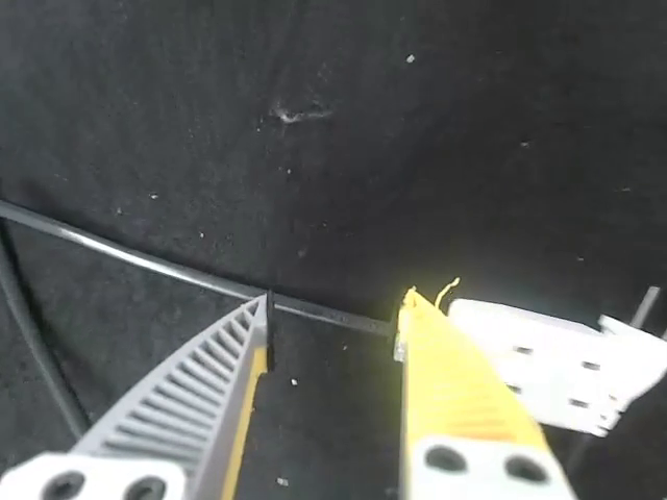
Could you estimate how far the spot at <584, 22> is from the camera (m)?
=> Roughly 0.143m.
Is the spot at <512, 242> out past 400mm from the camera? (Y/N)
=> N.
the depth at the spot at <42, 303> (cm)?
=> Roughly 14.3cm.
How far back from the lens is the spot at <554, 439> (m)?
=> Roughly 0.159m.
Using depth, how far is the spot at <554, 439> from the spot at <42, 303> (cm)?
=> Roughly 16.9cm.
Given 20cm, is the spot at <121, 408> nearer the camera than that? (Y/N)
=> Y.
